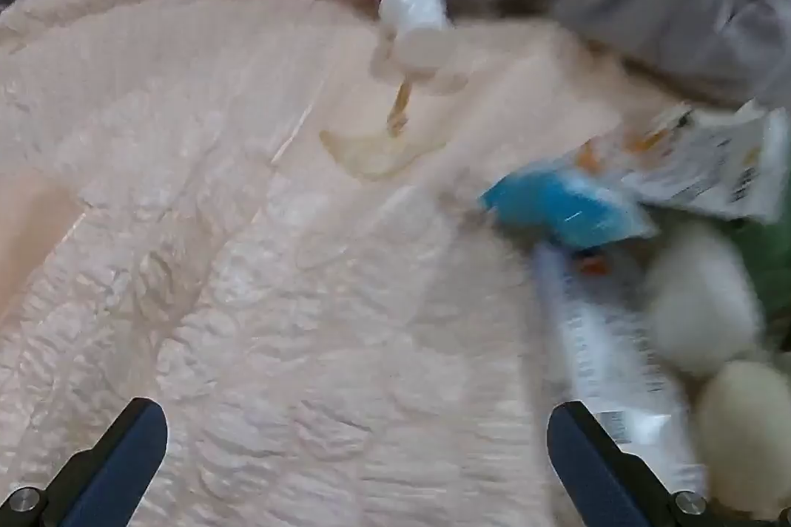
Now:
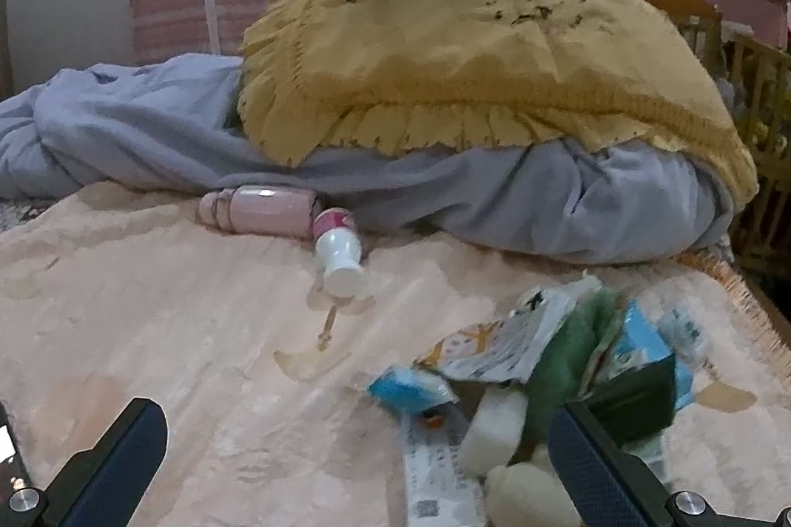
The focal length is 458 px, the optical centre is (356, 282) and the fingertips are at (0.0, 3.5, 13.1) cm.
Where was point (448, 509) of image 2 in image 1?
[644, 431]
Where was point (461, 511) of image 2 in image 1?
[664, 435]
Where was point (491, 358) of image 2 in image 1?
[684, 180]
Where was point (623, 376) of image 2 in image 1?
out of view
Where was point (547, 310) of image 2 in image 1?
[767, 130]
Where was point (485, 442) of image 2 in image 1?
[721, 314]
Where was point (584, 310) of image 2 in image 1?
out of view
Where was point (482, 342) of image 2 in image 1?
[645, 156]
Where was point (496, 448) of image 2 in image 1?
[734, 327]
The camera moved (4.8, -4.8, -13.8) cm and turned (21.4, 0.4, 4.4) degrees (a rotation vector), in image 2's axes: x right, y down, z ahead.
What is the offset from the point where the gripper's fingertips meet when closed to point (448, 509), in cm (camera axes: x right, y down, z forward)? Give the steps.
Match in image 1: (644, 431)
Lens distortion: too large to triangulate
Depth by eye: about 23.9 cm
Right of the camera: about 5.4 cm
Down from the camera: about 13.3 cm
From the fingertips = (right, down, depth) - fingertips = (5.4, 13.3, 23.9) - (0.0, 3.5, 13.1) = (5.4, 9.8, 10.8) cm
Between the fingers? no
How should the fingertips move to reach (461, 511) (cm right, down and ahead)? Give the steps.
Match in image 1: (664, 435)
Lens distortion: too large to triangulate
Depth by eye: about 23.6 cm
Right of the camera: about 6.1 cm
Down from the camera: about 13.3 cm
From the fingertips = (right, down, depth) - fingertips = (6.1, 13.3, 23.6) - (0.0, 3.5, 13.1) = (6.1, 9.8, 10.5) cm
Between the fingers? no
